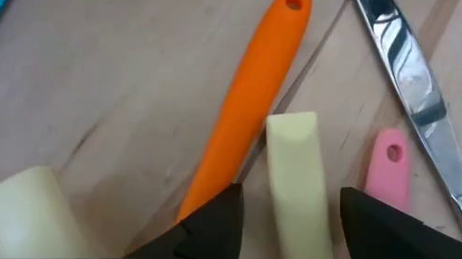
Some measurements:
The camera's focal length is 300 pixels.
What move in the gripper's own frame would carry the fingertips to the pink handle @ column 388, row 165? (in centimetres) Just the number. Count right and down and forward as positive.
3.5, -1.1, 0.3

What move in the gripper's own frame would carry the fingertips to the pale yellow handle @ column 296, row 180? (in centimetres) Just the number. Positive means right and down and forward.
0.0, -1.2, -0.9

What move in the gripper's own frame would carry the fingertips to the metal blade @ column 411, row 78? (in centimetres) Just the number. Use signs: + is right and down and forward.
4.7, -4.0, 2.3

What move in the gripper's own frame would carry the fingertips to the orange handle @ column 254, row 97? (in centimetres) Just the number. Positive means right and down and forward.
-1.4, -3.6, 0.6

